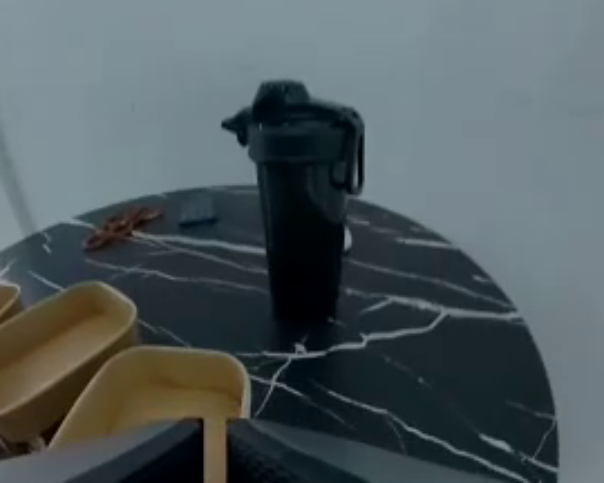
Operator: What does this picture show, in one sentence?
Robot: It shows a round, marble-patterned table holding a dark bottle, some pale yellow containers and a couple of smaller items, seen from just behind a gripper.
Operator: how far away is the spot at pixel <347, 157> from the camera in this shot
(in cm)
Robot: About 25.3 centimetres.
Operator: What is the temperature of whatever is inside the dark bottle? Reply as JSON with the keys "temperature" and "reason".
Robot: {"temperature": null, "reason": "The photo can't show how warm or cold the contents are, or whether the bottle holds anything."}
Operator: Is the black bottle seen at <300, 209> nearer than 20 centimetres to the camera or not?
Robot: No.
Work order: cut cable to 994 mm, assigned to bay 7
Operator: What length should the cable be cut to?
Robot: 994 mm
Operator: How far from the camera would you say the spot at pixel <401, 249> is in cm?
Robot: About 44.8 centimetres.
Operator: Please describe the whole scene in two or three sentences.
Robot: A dark bottle with a spout and a carry loop stands on a round black table with white marble-like veins. Pale yellow open containers sit at the left, and a reddish-orange item and a small dark object lie near the far edge. The background is a plain pale surface, and dark gripper jaws show at the bottom.
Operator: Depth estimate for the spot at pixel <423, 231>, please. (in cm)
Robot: About 49.2 centimetres.
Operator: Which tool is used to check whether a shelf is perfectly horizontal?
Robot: A spirit level
